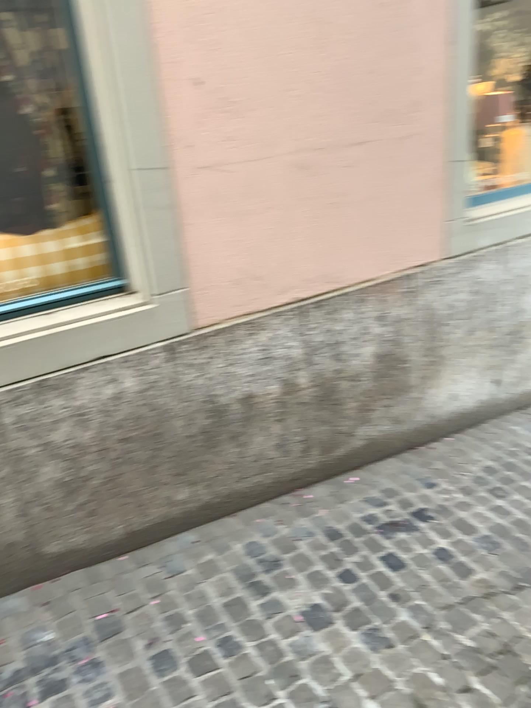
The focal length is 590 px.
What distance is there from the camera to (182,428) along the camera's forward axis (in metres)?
2.30

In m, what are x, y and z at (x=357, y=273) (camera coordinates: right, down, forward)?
(0.40, -0.31, 2.56)

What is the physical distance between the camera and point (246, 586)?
7.01ft

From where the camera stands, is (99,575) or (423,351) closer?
(99,575)

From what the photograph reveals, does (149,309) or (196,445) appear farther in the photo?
(196,445)

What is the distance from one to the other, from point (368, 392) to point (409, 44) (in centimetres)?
148

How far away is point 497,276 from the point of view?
3.01 meters

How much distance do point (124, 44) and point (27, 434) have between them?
51.4 inches

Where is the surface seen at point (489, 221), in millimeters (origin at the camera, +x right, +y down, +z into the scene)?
(1091, -605, 2861)

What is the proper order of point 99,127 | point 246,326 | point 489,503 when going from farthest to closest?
point 489,503 > point 246,326 > point 99,127

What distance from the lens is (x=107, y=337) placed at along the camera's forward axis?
2064 millimetres

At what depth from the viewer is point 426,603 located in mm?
2070

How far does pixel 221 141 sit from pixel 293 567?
158cm

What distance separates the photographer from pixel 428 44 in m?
2.40

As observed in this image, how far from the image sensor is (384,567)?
223 centimetres

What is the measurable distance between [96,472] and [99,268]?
2.48ft

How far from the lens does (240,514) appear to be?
8.29ft

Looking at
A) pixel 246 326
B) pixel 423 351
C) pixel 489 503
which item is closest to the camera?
pixel 246 326

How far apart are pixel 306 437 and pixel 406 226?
3.39 ft

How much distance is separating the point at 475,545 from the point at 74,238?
195 centimetres

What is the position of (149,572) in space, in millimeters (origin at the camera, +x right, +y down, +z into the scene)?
(-428, 843, 2201)

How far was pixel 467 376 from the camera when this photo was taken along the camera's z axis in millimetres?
3082

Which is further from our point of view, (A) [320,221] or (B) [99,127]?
(A) [320,221]
